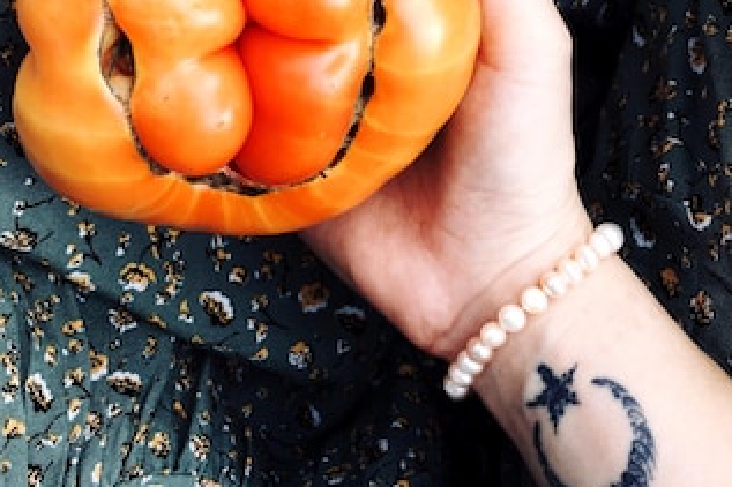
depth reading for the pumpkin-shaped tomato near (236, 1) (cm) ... 46.7
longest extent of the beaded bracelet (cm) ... 6.5
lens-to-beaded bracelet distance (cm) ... 52.3
